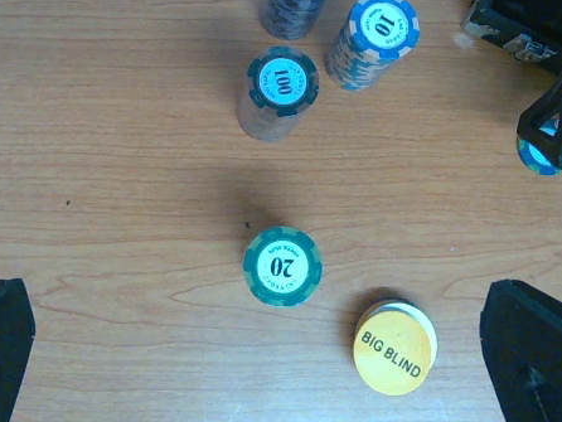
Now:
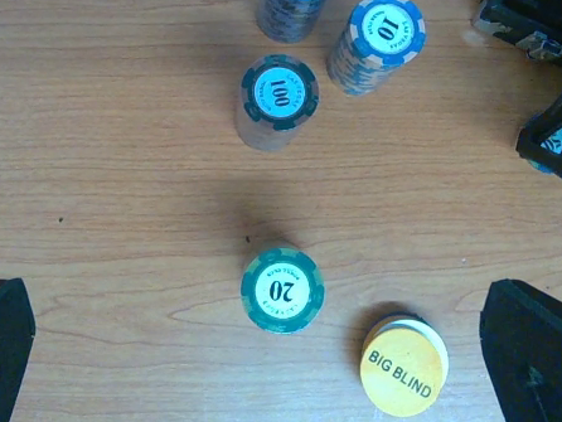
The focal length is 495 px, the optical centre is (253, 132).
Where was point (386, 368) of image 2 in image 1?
[378, 348]
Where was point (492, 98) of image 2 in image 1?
[480, 97]
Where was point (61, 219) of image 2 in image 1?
[68, 202]
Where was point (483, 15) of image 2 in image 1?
[472, 18]
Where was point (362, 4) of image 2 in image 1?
[360, 2]
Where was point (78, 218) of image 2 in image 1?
[85, 201]
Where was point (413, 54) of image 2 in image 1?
[408, 50]
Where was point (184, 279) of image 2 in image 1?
[186, 261]
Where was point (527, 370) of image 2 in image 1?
on the gripper
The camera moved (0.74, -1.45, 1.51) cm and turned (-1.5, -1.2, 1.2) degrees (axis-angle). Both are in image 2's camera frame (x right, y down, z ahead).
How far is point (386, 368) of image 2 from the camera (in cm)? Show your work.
In image 1: (378, 348)
Lens distortion: small
Without the rotation = (378, 348) rotated by (1.5, 1.2, -1.2) degrees = (392, 331)
Parallax in y = 331 - 368 = -37 px
Pixels from centre = 331 - 132 = 199 px
Depth = (focal length * move down - pixels from centre * move ahead) / parallax = (495 * (-1.45) - 199 * 1.51) / (-37) = (-717.75 - 300.49) / (-37) = -1018.24 / (-37) = 27.5 cm
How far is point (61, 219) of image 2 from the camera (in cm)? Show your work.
In image 1: (68, 202)
Lens distortion: small
Without the rotation = (68, 202) rotated by (1.5, 1.2, -1.2) degrees = (82, 192)
Parallax in y = 192 - 219 = -27 px
Pixels from centre = 192 - 132 = 60 px
Depth = (focal length * move down - pixels from centre * move ahead) / parallax = (495 * (-1.45) - 60 * 1.51) / (-27) = (-717.75 - 90.6) / (-27) = -808.35 / (-27) = 29.9 cm
